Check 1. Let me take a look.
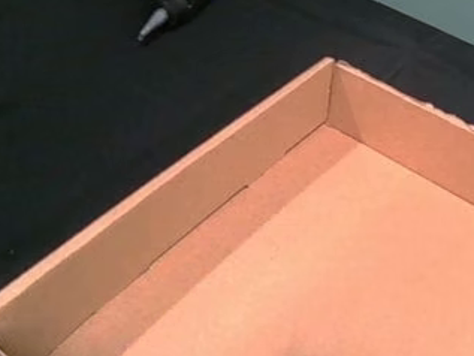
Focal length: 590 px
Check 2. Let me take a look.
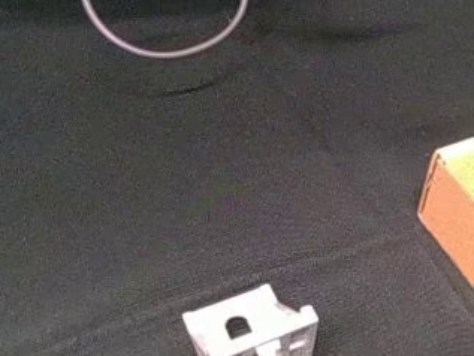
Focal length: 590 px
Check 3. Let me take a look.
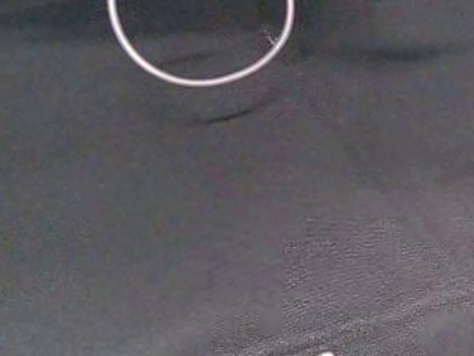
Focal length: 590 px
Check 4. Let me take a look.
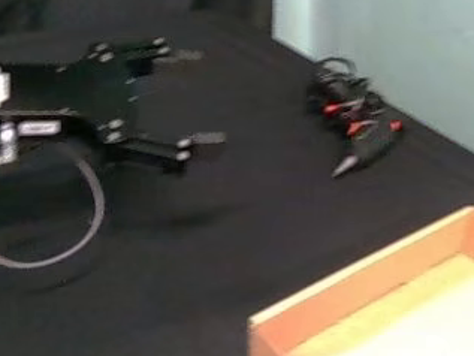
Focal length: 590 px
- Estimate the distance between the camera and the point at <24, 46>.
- 30.3 inches
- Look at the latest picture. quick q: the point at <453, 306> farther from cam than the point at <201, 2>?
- no
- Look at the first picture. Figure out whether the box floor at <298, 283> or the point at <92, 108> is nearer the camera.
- the box floor at <298, 283>
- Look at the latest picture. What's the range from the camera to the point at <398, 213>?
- 18.8 inches
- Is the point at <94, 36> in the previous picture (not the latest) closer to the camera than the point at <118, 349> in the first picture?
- no
